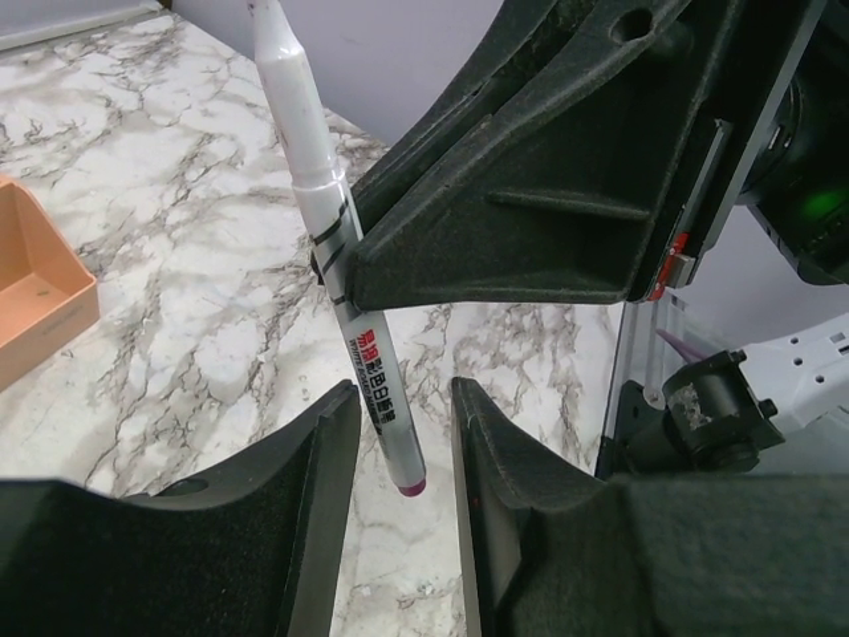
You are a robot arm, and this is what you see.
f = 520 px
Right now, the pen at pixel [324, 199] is 7.1cm from the gripper tips.
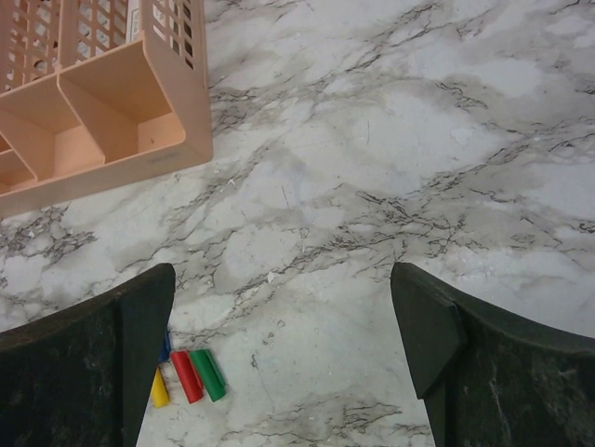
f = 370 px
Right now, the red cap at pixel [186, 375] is 18.7cm from the gripper tips.
